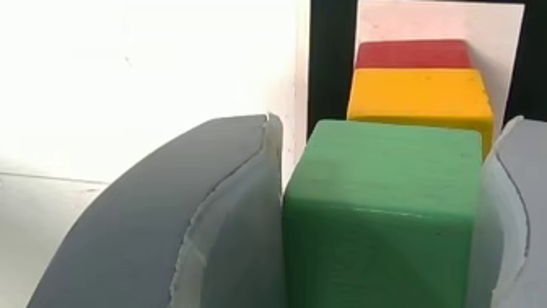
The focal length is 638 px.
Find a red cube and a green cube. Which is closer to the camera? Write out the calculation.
Red cube: pixel (413, 54), depth ≈ 23.5 cm
Green cube: pixel (381, 232), depth ≈ 12.1 cm
Comparison: 12.1 < 23.5
Closer: green cube
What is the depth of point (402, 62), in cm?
22.6
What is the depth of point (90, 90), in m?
0.279
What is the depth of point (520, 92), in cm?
24.8
